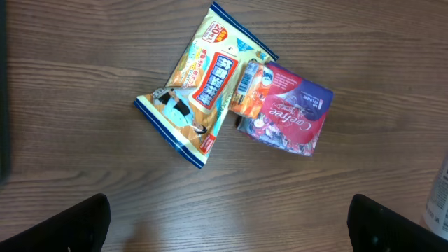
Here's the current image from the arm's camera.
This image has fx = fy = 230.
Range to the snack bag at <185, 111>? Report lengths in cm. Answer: Close to 33.4 cm.
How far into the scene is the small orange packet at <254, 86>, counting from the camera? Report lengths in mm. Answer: I'd say 310 mm.
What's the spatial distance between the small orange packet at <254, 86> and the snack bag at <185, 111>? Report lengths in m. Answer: About 0.106 m.
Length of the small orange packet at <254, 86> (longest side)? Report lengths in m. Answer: Roughly 0.075 m.
